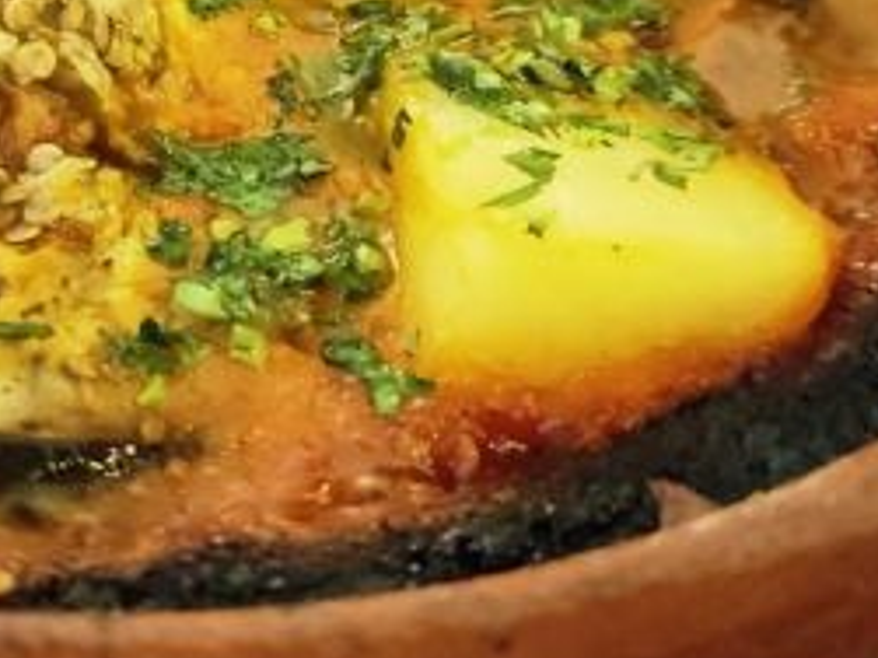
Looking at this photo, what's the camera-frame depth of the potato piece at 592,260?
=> 0.337 meters, roughly.
